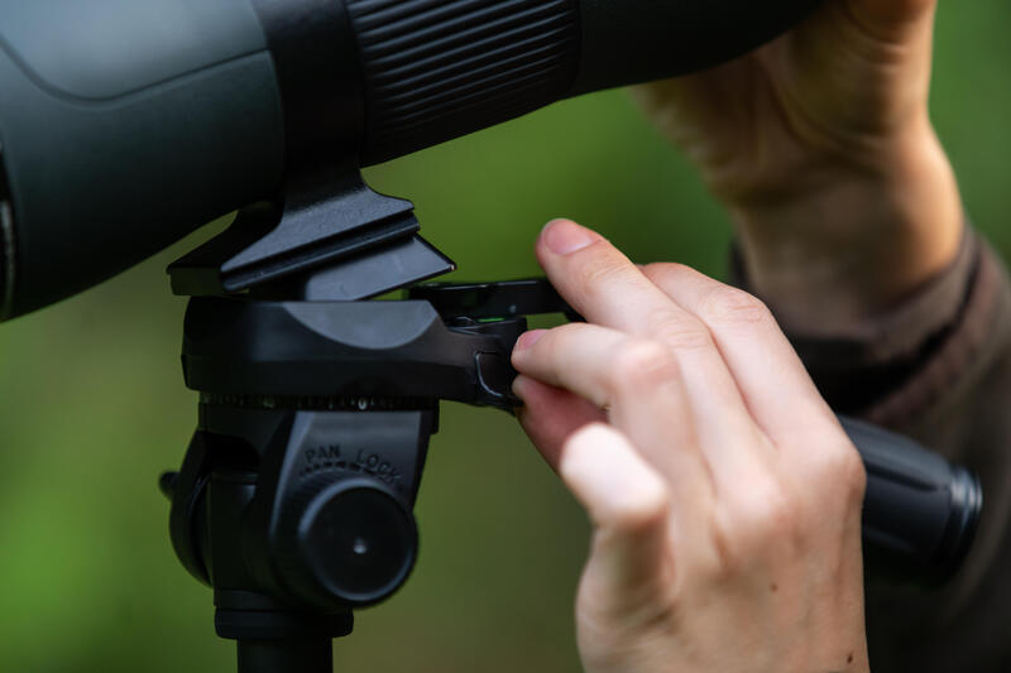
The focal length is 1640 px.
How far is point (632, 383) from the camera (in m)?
0.309
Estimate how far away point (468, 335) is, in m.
0.340
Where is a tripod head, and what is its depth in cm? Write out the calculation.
Position in the image: (377, 416)
Opposite edges: (187, 384), (977, 504)
Apparent size = sqrt((977 - 187)**2 + (504 - 384)**2) = 799 px
True size ~ 16.1 cm
Depth = focal length * true size / apparent size = 1640 * 16.1 / 799 = 33.0 cm
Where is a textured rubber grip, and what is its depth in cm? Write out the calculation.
Position in the image: (914, 506)
Opposite edges: (872, 426), (947, 577)
Apparent size = sqrt((947 - 872)**2 + (577 - 426)**2) = 169 px
True size ~ 3.8 cm
Depth = focal length * true size / apparent size = 1640 * 3.8 / 169 = 36.9 cm
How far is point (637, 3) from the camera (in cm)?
35.4
